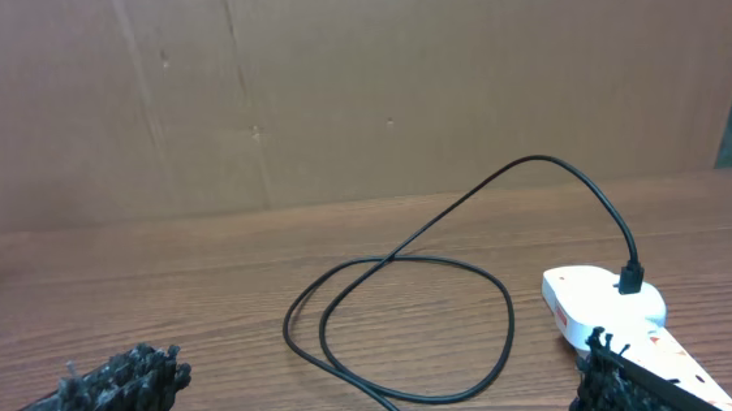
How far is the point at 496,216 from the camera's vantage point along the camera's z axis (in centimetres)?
54.5

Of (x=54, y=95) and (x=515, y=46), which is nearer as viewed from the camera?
(x=515, y=46)

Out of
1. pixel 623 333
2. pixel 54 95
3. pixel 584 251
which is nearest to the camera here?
pixel 623 333

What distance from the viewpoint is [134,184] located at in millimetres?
645

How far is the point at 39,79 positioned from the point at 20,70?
0.97 inches

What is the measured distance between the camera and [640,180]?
1.962 feet

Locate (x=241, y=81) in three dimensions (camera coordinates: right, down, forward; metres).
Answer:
(-0.168, -0.168, 0.580)

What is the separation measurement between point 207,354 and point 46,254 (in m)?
0.387

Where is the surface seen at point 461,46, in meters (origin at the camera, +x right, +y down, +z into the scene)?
(0.126, -0.208, 0.551)

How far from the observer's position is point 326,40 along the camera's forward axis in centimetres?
55.6

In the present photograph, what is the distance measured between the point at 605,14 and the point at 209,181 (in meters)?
0.588

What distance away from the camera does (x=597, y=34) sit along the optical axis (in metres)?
0.539

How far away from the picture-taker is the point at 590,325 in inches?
11.19

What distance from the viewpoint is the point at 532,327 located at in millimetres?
353

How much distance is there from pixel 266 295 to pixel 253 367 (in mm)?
101

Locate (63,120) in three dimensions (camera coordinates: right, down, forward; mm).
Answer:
(-427, -120, 608)

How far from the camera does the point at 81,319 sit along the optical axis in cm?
44.3

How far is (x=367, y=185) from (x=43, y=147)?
0.473m

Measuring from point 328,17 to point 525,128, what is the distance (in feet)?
1.006

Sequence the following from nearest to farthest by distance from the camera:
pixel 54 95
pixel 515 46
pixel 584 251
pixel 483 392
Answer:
1. pixel 483 392
2. pixel 584 251
3. pixel 515 46
4. pixel 54 95

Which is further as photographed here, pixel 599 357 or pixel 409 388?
pixel 409 388

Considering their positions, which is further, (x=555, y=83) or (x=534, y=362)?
(x=555, y=83)

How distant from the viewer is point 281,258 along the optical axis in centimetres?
50.9
